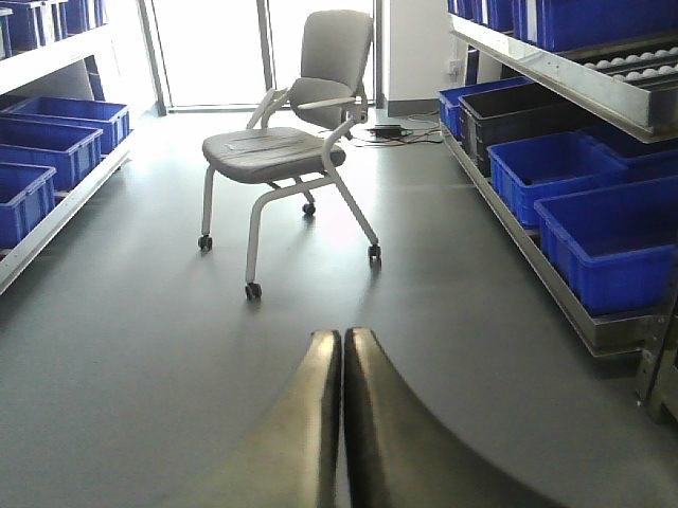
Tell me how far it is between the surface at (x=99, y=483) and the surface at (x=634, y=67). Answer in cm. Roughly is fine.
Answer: 153 cm
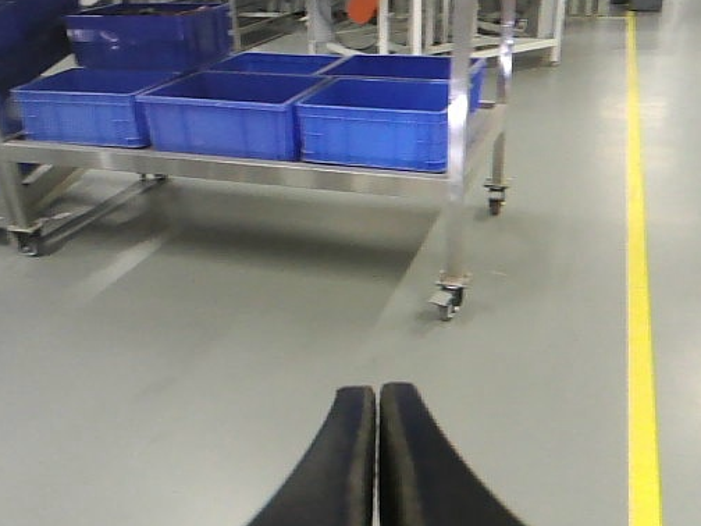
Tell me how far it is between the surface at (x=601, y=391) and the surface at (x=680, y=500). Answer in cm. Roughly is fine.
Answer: 33 cm
